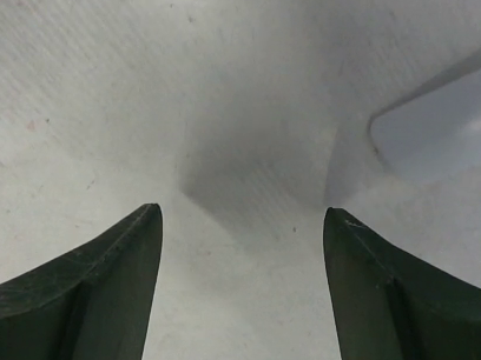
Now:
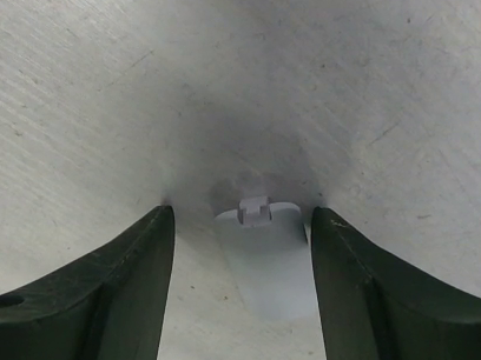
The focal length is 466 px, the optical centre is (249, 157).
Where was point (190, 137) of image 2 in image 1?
[369, 71]
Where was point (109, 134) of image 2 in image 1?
[286, 46]
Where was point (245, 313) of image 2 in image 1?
hidden
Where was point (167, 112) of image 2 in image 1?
[359, 38]
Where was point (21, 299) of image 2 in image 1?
on the gripper
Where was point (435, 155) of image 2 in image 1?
out of view
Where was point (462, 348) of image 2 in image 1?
on the gripper
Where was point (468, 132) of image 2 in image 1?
out of view
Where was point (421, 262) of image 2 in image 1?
out of view
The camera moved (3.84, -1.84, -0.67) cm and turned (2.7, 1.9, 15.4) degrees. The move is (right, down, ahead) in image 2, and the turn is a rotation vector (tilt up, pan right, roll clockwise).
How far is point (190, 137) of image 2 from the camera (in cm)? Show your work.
Same point in image 1: (369, 71)
Lens distortion: small
Without the rotation = (369, 71) rotated by (-2.7, -1.9, -15.4) degrees = (328, 68)
Shift in x = 328 − 190 = 138 px
Pixels from centre = 328 − 249 = 79 px
Depth = (focal length × move right − pixels from centre × move ahead) / shift = (466 × 3.84 − 79 × (-0.67)) / 138 = (1789.44 − (-52.93)) / 138 = 1842.37 / 138 = 13.4 cm
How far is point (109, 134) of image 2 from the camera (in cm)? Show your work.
Same point in image 1: (286, 46)
Lens distortion: small
Without the rotation = (286, 46) rotated by (-2.7, -1.9, -15.4) degrees = (243, 65)
Shift in x = 243 − 109 = 134 px
Pixels from centre = 243 − 249 = -6 px
Depth = (focal length × move right − pixels from centre × move ahead) / shift = (466 × 3.84 − (-6) × (-0.67)) / 134 = (1789.44 − 4.02) / 134 = 1785.42 / 134 = 13.3 cm
